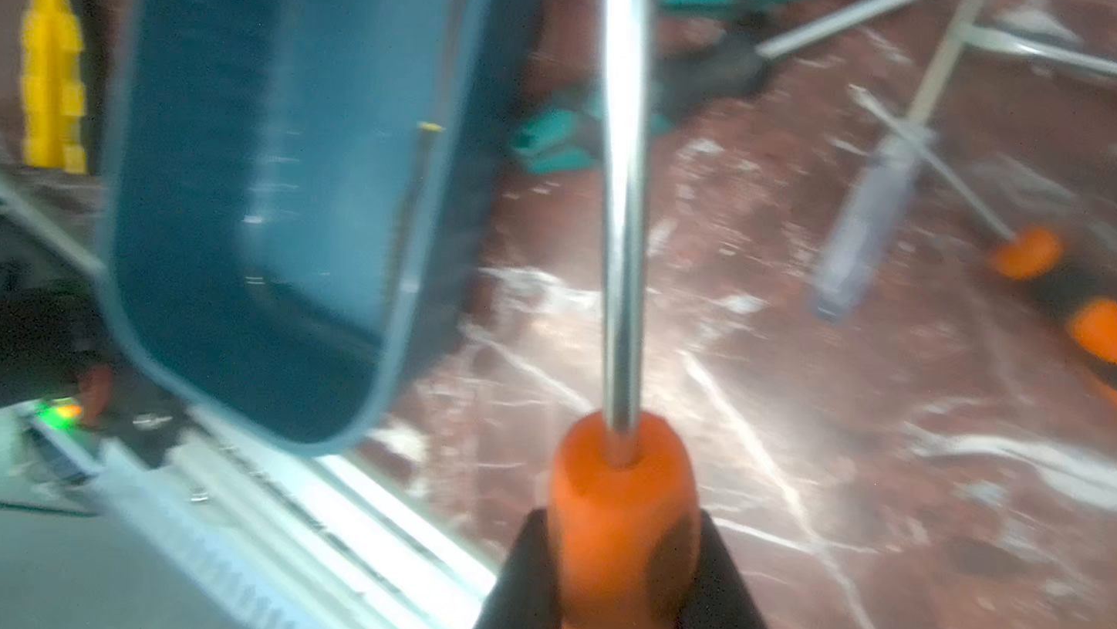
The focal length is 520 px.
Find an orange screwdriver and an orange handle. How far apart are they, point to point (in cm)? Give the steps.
Orange screwdriver: at (644, 567), depth ≈ 6.8 cm
Orange handle: at (623, 516), depth ≈ 6.7 cm
Difference in the image plane ≈ 0.7 cm
Depth difference = 6.8 − 6.7 = 0.1 cm
Distance = √(difference in the image plane² + depth difference²) = √(0.7² + 0.1²) = 0.7 cm
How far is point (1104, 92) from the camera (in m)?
0.181
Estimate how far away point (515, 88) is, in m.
0.232
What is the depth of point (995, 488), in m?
0.199
